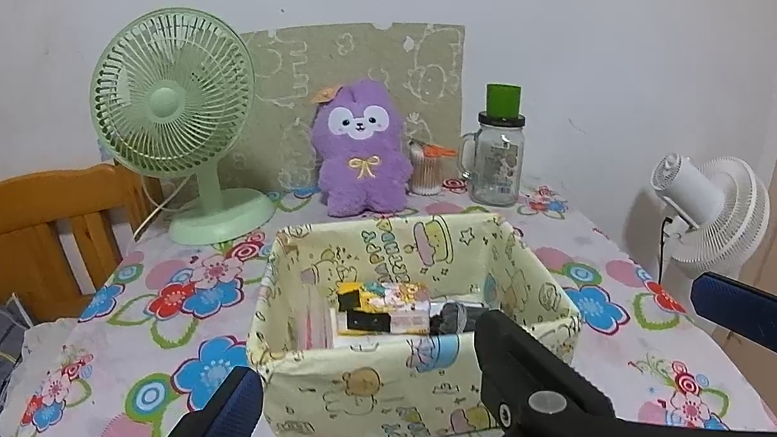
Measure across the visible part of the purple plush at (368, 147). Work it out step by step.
Real size ≈ 13.7 cm
Edges: (317, 156), (406, 142)
Size in pixels = √((406 - 317)² + (156 - 142)²) = 90 px
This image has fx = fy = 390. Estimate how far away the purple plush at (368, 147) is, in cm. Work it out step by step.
Distance = focal length · real size / size in pixels = 390 · 13.7 / 90 = 59.4 cm
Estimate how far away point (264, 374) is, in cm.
18.9
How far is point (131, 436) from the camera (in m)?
0.238
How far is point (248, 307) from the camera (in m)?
0.388
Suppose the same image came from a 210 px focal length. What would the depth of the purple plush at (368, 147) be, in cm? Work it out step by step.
Distance = focal length · real size / size in pixels = 210 · 13.7 / 90 = 32.0 cm
